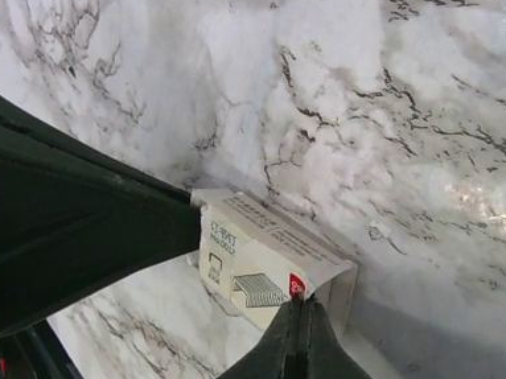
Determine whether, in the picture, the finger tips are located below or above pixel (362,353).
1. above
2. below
1
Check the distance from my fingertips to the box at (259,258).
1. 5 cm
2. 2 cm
2
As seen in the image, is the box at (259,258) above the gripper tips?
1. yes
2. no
1
